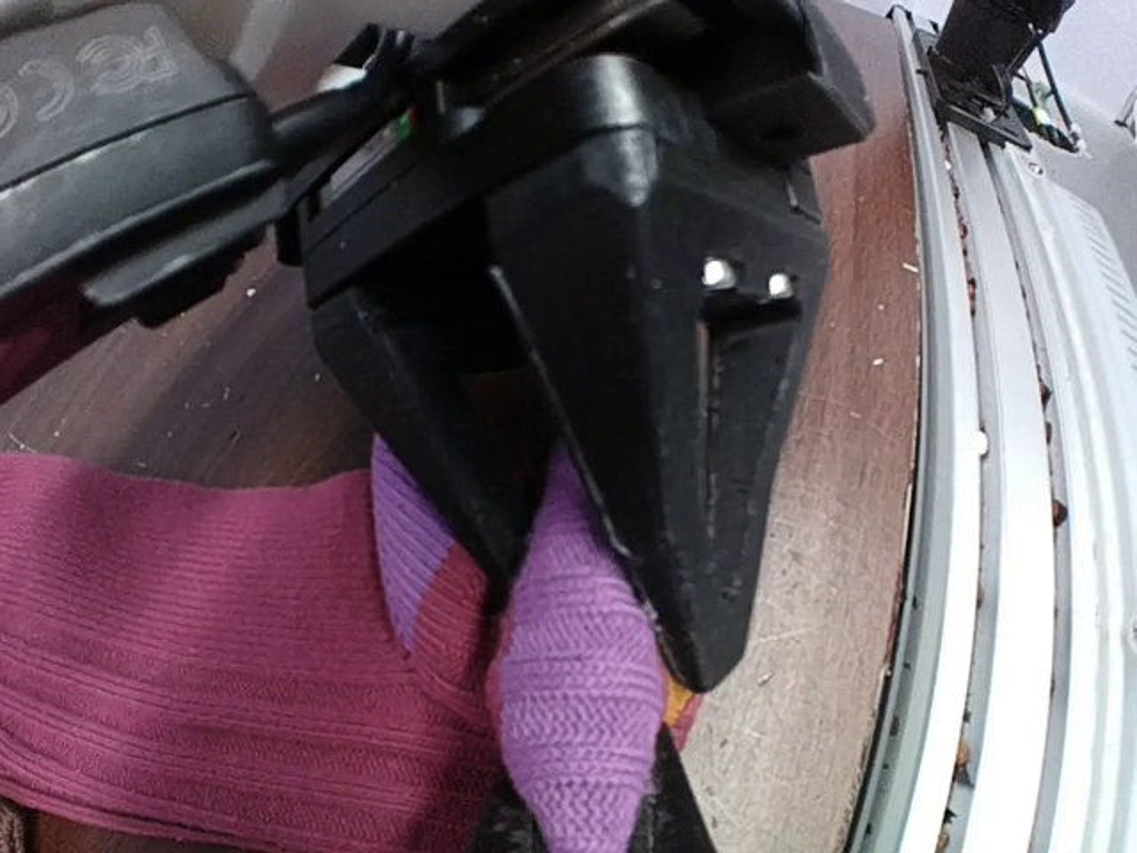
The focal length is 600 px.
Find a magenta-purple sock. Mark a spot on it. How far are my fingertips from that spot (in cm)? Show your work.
Where the fingertips would meet: at (590, 749), depth ≈ 9.3 cm
Magenta-purple sock: at (578, 679), depth ≈ 7.1 cm
Ahead = object depth - fingertip depth = 7.1 - 9.3 = -2.2 cm
Right of the fingertips ≈ -0.2 cm
Down from the fingertips ≈ -2.3 cm
Straight-line distance = sqrt(ahead^2 + right^2 + down^2) = sqrt((-2.2)^2 + (-0.2)^2 + (-2.3)^2) = 3.2 cm
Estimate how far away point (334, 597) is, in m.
0.11
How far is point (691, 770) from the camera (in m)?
0.10
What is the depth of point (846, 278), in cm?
18.4
